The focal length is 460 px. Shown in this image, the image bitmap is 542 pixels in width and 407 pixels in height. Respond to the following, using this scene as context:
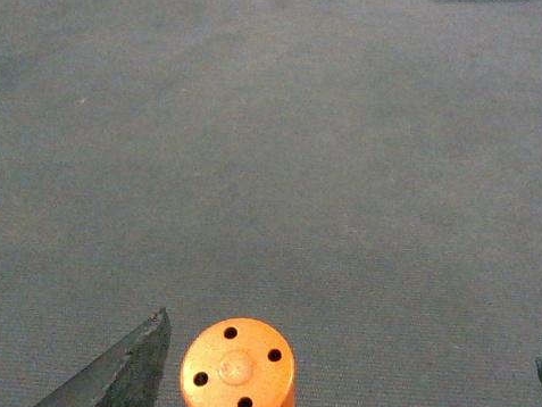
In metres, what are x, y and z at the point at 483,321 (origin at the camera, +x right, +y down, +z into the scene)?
(0.136, 0.075, 0.280)

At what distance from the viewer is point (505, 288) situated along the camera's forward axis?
0.299 metres

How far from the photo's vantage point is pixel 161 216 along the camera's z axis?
14.27 inches

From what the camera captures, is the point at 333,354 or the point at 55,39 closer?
the point at 333,354

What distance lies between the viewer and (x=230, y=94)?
50.8 cm

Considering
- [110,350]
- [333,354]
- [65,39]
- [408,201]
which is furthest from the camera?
[65,39]

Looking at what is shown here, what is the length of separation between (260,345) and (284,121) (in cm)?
31.3

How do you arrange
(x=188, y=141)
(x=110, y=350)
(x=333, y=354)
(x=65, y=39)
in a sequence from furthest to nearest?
(x=65, y=39) → (x=188, y=141) → (x=333, y=354) → (x=110, y=350)

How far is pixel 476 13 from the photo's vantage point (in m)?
0.687

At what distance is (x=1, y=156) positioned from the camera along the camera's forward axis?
42.9 cm

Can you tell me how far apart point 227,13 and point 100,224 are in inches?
17.70

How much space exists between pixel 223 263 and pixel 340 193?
117mm

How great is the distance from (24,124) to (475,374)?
1.493ft

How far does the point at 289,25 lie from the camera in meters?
0.654

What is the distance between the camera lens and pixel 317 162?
411mm

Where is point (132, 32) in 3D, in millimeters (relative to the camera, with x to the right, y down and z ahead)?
(-185, -230, 640)

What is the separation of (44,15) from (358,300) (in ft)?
2.098

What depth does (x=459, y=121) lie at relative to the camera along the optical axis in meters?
0.460

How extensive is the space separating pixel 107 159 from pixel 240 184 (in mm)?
126

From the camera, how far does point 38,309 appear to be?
300mm

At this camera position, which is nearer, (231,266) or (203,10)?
(231,266)

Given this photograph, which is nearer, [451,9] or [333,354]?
[333,354]

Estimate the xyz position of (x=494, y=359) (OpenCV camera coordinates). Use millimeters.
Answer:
(134, 93, 260)
